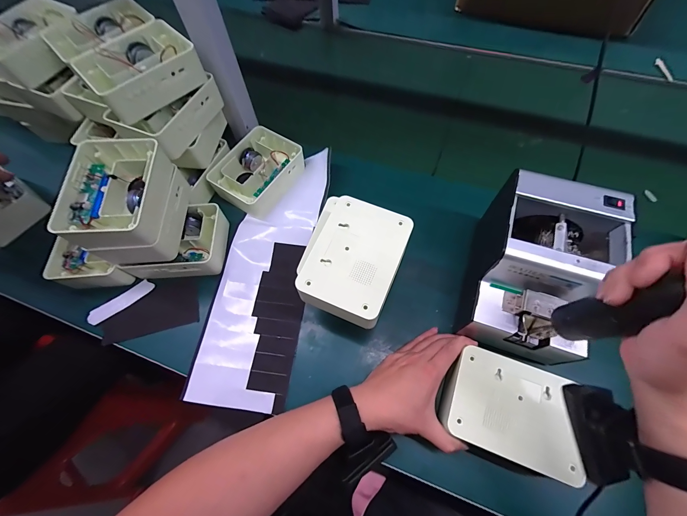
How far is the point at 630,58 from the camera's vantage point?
65.5 cm

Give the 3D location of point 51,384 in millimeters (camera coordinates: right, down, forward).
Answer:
(-542, 234, 557)

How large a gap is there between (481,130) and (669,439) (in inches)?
22.62

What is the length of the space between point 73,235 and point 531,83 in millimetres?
831

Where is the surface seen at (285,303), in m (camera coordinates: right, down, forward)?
(-0.086, 0.068, 0.444)

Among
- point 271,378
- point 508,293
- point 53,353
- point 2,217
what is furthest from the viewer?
point 53,353

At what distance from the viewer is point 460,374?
1.146ft

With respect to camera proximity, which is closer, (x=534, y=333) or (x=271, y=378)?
(x=534, y=333)

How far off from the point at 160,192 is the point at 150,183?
0.076ft

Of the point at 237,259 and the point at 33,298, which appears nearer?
the point at 237,259

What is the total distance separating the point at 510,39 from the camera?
73.8cm

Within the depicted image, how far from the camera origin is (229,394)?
399 mm

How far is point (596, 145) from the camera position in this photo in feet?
1.803

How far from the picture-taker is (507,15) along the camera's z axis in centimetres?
73.8

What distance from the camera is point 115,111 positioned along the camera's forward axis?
397 millimetres

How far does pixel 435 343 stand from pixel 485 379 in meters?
0.067

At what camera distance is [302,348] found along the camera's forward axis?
1.378ft

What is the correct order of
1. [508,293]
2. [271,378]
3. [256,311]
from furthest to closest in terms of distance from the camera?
[256,311]
[271,378]
[508,293]

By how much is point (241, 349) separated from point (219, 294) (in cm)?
9.3

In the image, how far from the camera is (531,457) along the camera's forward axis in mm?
312

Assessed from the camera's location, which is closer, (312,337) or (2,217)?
(312,337)

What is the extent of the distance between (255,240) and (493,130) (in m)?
0.524

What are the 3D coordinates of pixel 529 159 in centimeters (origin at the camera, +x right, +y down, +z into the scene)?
(34.8, -18.4, 56.1)
